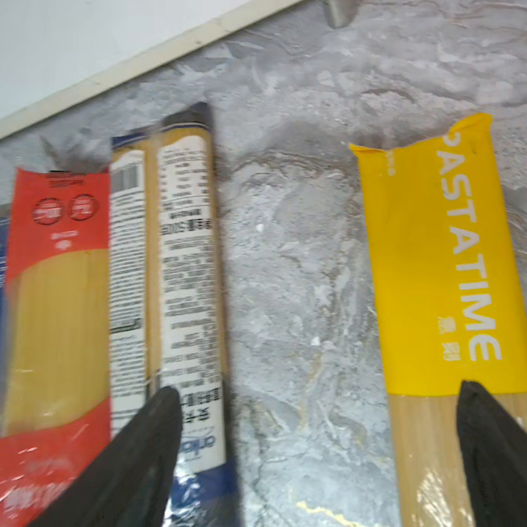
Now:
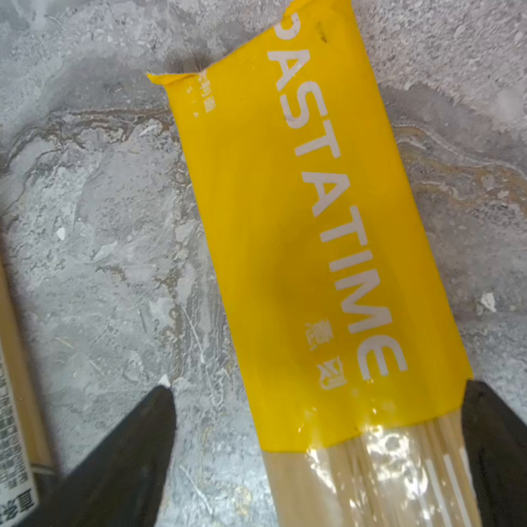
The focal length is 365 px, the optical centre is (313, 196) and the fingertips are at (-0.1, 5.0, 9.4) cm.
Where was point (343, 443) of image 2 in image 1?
[450, 396]
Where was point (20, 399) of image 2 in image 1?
[220, 328]
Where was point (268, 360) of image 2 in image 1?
[410, 333]
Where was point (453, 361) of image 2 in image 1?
out of view
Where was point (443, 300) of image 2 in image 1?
[526, 326]
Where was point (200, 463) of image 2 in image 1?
[332, 402]
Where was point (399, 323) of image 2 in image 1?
[499, 330]
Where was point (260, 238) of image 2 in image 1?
[413, 259]
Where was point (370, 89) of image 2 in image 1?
[497, 187]
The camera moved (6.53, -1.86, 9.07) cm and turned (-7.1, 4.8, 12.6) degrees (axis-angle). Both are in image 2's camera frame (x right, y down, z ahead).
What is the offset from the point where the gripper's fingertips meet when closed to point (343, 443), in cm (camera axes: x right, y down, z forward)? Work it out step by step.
Same point in image 1: (450, 396)
Lens distortion: small
Corrected for the turn = (450, 396) rotated by (7.1, -4.8, -12.6) degrees = (442, 308)
Shift in y = 308 - 443 = -135 px
Pixels from centre = 308 - 196 = 112 px
Depth = (focal length * move down - pixels from centre * move ahead) / shift = (365 * (-1.86) - 112 * 9.07) / (-135) = (-678.9 - 1015.84) / (-135) = -1694.74 / (-135) = 12.6 cm
Right of the camera ≈ 1.1 cm
Down from the camera ≈ 8.0 cm
Offset = (right, down, depth) - fingertips = (1.1, 8.0, 12.6) - (-0.1, 5.0, 9.4) = (1.2, 3.0, 3.2) cm
Between the fingers? no
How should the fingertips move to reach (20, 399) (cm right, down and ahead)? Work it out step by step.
Same point in image 1: (220, 328)
Lens distortion: small
Corrected for the turn = (220, 328) rotated by (7.1, -4.8, -12.6) degrees = (217, 301)
Shift in x = 217 - 20 = 197 px
Pixels from centre = 217 - 313 = -96 px
Depth = (focal length * move right - pixels from centre * move ahead) / shift = (365 * 6.53 - (-96) * 9.07) / 197 = (2383.45 - (-870.72)) / 197 = 3254.17 / 197 = 16.5 cm
Right of the camera ≈ -13.2 cm
Down from the camera ≈ 8.6 cm
Offset = (right, down, depth) - fingertips = (-13.2, 8.6, 16.5) - (-0.1, 5.0, 9.4) = (-13.1, 3.6, 7.1) cm
Between the fingers? no
